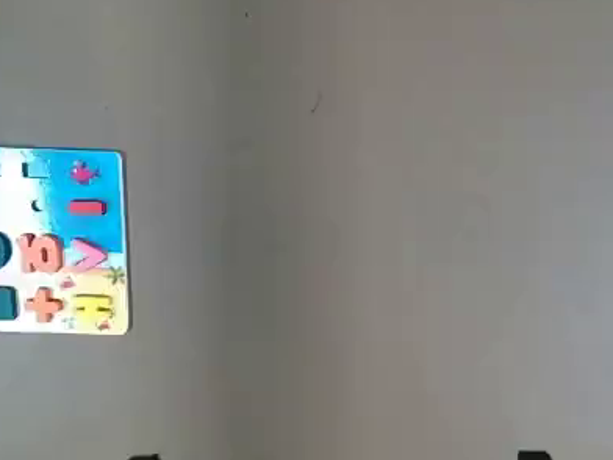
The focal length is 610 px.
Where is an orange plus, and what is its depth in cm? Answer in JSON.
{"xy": [44, 304], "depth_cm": 58.5}
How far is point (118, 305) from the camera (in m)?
0.586
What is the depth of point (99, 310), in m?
0.587
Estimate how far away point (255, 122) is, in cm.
55.6
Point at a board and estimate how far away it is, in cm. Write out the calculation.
Position in the image: (3, 240)
Edges: (0, 330), (5, 147)
Span in the image = sqrt((5 - 0)**2 + (330 - 147)**2) = 183 px
True span ~ 17.9 cm
Depth = focal length * true span / span in the image = 610 * 17.9 / 183 = 59.7 cm
